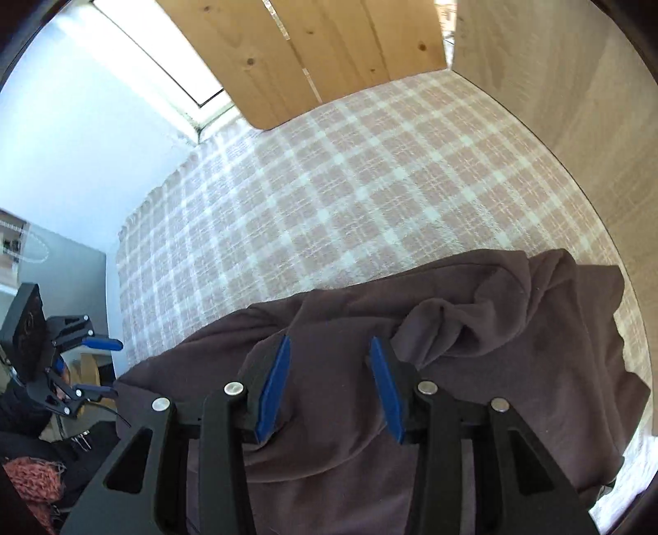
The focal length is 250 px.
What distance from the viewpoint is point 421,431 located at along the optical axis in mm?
58

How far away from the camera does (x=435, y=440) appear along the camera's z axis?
50 mm

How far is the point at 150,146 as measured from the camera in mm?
229

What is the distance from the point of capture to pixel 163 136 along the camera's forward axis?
0.23 metres

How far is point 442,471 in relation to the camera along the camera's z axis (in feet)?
0.13
